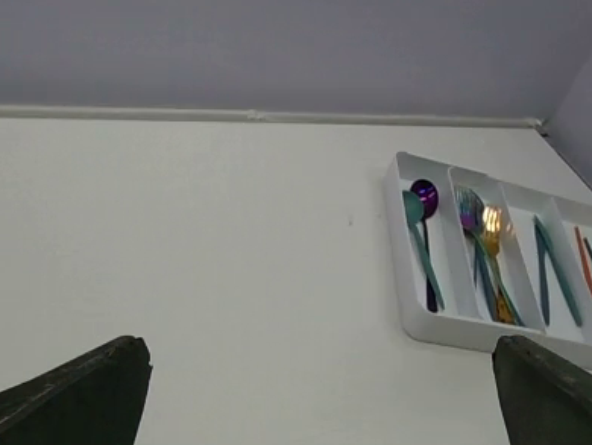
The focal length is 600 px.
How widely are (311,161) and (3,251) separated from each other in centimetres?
36.5

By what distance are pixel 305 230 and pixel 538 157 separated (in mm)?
478

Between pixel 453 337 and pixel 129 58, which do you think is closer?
pixel 453 337

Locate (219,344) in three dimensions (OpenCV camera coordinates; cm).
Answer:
(-6.6, 10.6, 51.7)

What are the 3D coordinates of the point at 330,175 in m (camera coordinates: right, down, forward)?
(0.043, -0.057, 0.744)

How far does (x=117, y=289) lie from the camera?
0.534 meters

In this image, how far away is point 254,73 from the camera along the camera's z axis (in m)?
0.796

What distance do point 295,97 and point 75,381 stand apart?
758 millimetres

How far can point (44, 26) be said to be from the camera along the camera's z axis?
0.676 metres

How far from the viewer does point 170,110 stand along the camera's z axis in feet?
2.511

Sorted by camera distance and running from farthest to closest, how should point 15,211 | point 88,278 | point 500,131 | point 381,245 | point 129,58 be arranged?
1. point 500,131
2. point 129,58
3. point 381,245
4. point 15,211
5. point 88,278

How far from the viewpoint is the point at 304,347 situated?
0.538 meters

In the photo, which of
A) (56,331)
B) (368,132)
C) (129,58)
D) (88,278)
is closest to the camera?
(56,331)

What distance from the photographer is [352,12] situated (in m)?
0.780

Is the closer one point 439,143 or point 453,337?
point 453,337

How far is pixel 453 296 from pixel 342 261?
12.8cm

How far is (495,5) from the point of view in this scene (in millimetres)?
841

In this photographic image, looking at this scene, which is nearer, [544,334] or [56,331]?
[56,331]

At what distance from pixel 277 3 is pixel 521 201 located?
0.405 meters

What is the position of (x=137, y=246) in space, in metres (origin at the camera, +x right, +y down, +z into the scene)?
(-0.149, 0.024, 0.576)

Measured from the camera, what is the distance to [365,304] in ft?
1.959

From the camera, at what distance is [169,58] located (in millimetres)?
745

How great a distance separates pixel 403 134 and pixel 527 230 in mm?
226
